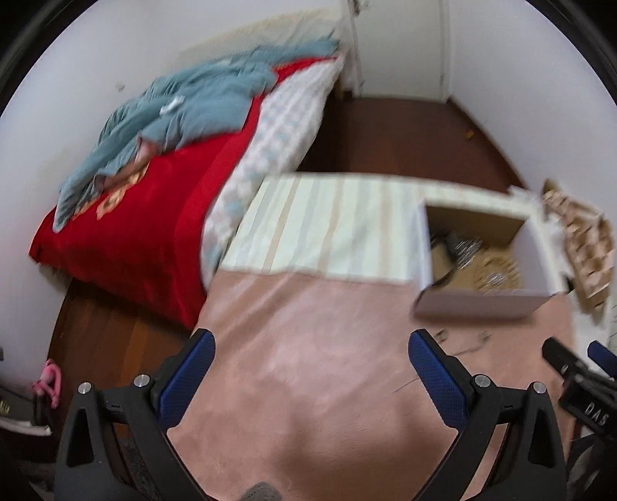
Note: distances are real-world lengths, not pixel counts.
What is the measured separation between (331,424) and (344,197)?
1.089 ft

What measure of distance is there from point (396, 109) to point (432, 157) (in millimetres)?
796

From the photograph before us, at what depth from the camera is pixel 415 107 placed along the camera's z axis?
1589 mm

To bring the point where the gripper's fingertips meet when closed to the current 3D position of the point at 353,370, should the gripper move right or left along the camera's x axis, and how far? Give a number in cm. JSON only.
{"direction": "right", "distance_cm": 4.7}

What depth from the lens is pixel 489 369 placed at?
19.8cm

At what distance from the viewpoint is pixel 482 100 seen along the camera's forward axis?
41.05 inches

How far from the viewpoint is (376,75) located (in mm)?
1616

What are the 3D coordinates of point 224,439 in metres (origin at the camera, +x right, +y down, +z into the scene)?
(-0.099, 0.205, 0.203)

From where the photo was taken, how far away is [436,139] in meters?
1.251

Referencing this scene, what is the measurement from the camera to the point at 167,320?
2.647ft

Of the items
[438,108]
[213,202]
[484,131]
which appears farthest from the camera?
[438,108]

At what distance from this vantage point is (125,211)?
0.404m

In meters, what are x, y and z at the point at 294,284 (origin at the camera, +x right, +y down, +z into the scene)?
(-0.021, 0.029, 0.305)

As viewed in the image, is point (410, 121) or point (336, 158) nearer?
point (336, 158)

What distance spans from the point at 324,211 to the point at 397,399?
28.8 centimetres

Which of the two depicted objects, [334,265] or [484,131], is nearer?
[334,265]

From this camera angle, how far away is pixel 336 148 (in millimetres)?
1294

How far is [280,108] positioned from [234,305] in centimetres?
61.6

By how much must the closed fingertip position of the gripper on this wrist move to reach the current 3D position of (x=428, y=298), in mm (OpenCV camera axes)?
(119, 2, 84)

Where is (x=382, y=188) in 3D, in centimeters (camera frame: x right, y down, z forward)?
(12.5, -12.7, 38.3)

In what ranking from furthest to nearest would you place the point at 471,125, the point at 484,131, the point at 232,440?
the point at 471,125
the point at 484,131
the point at 232,440

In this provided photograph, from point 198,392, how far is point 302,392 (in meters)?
0.133

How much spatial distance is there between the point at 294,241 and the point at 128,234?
13.61 inches

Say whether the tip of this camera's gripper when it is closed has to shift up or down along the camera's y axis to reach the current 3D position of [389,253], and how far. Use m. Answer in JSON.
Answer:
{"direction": "up", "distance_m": 0.047}

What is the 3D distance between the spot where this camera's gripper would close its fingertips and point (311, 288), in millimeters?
169

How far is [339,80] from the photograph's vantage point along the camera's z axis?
1.678 m
